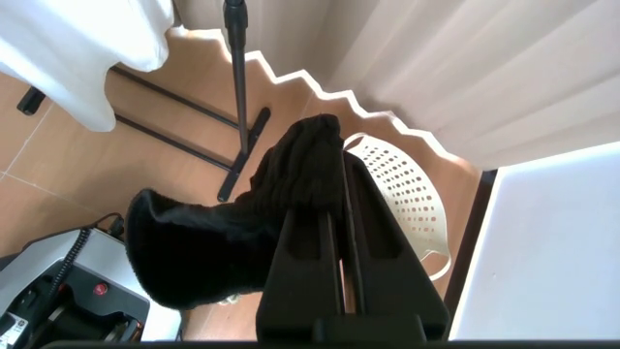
point (x=462, y=265) depth value	124.7 cm
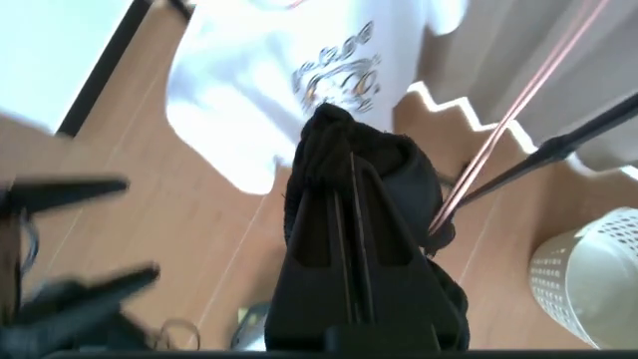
point (x=156, y=133) depth value	158.7 cm
